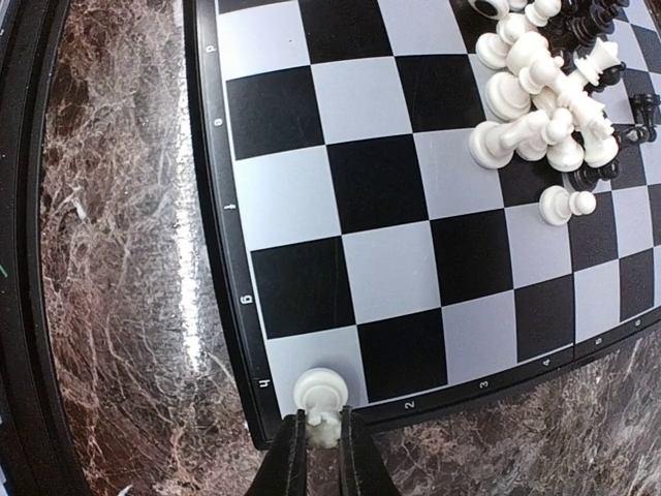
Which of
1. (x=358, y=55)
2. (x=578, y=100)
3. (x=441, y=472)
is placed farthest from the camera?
(x=441, y=472)

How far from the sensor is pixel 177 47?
0.429ft

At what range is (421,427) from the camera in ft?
0.460

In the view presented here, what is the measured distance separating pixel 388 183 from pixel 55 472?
0.233 meters

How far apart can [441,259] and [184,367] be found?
111mm

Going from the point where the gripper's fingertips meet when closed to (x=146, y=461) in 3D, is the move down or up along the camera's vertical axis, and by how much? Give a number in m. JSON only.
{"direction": "down", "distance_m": 0.052}

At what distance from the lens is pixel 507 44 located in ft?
0.345

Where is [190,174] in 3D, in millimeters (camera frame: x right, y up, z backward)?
(-52, 30, -133)

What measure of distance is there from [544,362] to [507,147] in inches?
3.60

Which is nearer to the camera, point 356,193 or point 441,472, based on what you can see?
point 356,193

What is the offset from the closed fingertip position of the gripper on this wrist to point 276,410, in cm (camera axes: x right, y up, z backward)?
(-1.7, -0.8, -2.8)

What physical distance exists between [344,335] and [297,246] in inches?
1.37

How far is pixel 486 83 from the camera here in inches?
4.66

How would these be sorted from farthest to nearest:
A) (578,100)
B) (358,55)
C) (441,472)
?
(441,472) > (358,55) > (578,100)

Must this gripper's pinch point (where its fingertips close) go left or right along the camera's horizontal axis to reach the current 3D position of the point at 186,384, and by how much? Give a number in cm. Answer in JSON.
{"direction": "left", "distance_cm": 5.8}

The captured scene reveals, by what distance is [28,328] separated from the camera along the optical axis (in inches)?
5.21

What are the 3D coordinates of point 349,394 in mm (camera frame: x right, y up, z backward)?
(10, -53, -122)

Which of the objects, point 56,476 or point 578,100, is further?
point 56,476

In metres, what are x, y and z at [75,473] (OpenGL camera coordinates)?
(-0.136, -0.124, -0.136)

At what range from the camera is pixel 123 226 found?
13.3 cm

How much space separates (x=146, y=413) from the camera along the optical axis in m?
0.136

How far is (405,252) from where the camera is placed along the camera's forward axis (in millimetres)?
120

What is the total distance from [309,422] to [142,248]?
3.82 inches

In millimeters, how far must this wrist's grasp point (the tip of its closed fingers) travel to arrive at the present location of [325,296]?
44

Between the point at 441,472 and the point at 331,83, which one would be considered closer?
the point at 331,83

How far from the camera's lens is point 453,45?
0.118 m

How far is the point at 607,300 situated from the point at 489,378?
0.231 ft
